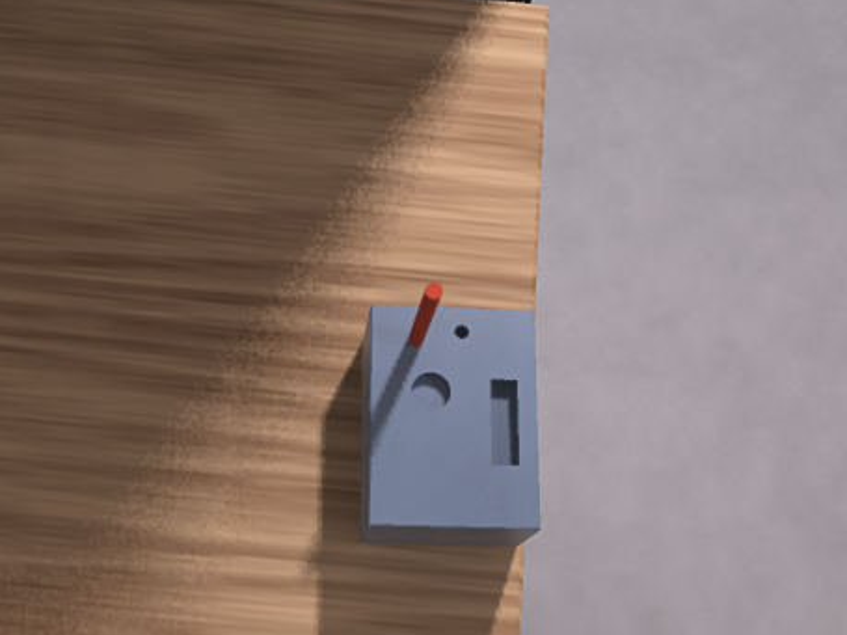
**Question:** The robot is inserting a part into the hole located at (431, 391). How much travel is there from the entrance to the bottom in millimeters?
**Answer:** About 5mm.

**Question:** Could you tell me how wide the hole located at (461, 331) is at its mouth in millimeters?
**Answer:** About 5mm.

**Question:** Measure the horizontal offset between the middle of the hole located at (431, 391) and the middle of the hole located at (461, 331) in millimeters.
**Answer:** About 23mm.

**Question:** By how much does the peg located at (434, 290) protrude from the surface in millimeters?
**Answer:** About 47mm.

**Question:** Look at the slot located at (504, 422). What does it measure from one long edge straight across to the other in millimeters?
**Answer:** About 9mm.

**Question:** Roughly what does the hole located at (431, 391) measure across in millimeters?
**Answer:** About 13mm.

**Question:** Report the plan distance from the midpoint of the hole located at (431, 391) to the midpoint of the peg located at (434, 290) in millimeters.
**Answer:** About 18mm.

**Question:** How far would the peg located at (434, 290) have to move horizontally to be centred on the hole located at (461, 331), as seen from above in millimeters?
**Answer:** About 16mm.

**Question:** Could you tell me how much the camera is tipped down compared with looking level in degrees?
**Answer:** About 70 degrees.

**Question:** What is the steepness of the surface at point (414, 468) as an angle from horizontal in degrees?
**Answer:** About 0 degrees.

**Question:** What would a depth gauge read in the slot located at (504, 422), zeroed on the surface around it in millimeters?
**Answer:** About 6mm.

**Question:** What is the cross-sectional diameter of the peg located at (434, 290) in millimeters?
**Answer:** About 5mm.

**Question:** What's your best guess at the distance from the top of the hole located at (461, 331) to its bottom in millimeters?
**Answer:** About 5mm.

